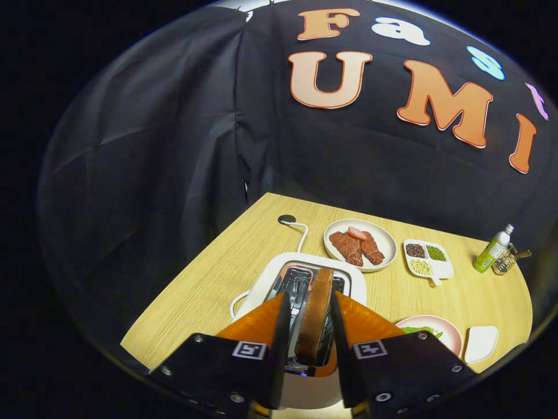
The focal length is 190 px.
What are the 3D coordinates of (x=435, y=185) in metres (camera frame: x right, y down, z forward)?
(0.564, -0.112, 0.520)

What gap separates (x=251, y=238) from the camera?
0.491 m

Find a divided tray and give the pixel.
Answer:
[428, 259]

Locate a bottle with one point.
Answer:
[492, 250]

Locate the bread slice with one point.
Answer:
(315, 314)

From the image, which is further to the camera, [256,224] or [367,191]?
[367,191]

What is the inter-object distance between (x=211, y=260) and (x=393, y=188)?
66.3 cm

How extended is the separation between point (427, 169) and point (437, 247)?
1.049 ft

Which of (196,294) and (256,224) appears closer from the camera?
(196,294)

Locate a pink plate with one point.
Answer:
(451, 331)

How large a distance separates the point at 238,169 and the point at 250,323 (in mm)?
823

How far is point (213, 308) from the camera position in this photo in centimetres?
29.5

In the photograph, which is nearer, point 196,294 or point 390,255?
point 196,294

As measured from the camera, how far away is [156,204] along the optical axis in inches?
24.43

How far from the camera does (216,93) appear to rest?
60.7cm

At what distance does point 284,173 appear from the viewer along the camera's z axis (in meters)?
0.862

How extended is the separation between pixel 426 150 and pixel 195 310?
0.828 metres

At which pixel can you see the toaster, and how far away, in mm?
(289, 273), 207 mm

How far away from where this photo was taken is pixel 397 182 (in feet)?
1.968

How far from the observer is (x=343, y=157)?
0.672 m

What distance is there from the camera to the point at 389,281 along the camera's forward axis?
1.148 ft

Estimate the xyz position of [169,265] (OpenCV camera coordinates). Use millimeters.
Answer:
(-513, 275, 733)

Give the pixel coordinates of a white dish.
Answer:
(482, 343)
